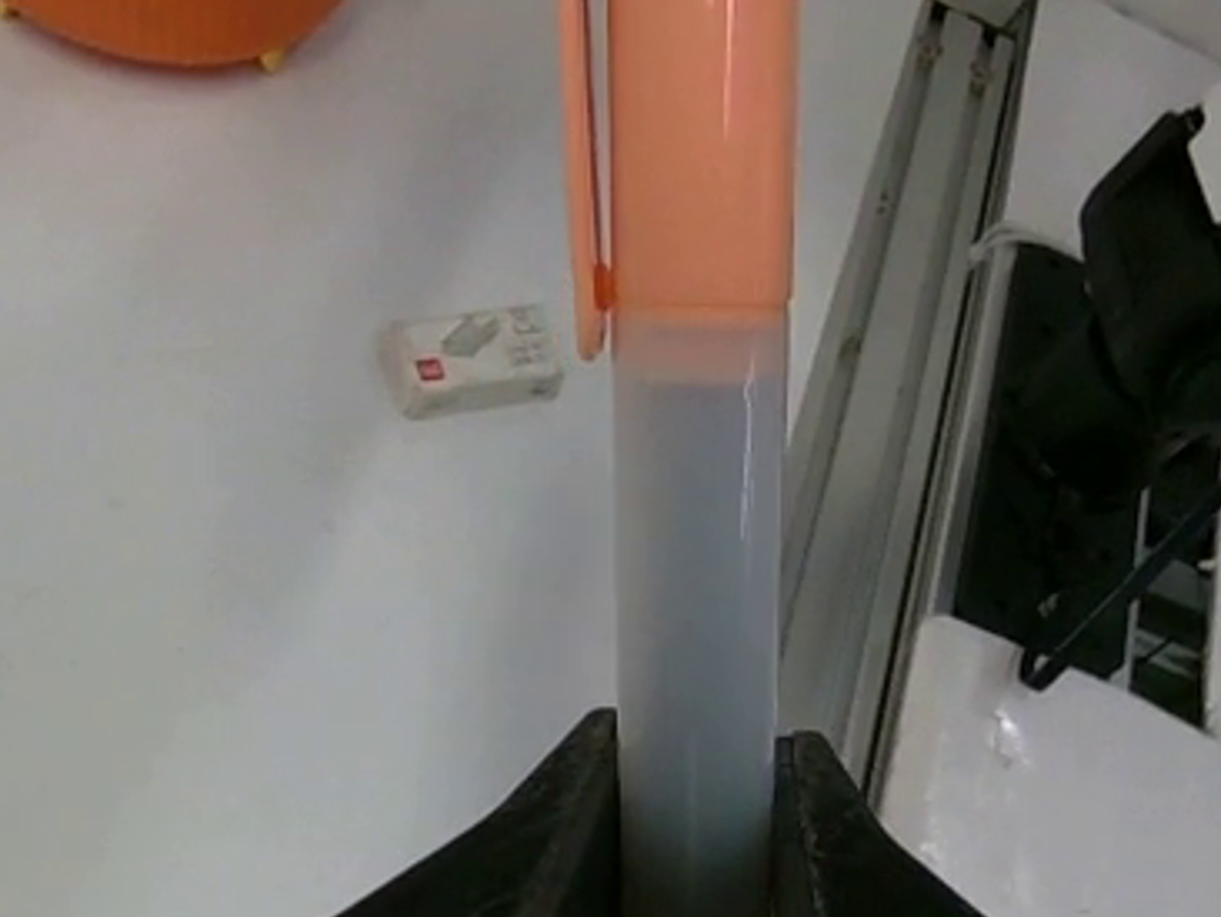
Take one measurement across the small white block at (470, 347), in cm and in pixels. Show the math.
Physical span ≈ 3.4 cm
Edge pixels: (465, 314), (480, 409)
Apparent span = sqrt((480 - 465)^2 + (409 - 314)^2) = 96 px
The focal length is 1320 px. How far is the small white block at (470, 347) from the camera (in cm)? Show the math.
Depth = focal length * physical span / apparent span = 1320 * 3.4 / 96 = 46.8 cm
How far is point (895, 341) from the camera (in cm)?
55.4
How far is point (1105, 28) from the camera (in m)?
0.674
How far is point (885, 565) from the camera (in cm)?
49.8
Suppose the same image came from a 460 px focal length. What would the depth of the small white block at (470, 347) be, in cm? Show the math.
Depth = focal length * physical span / apparent span = 460 * 3.4 / 96 = 16.3 cm
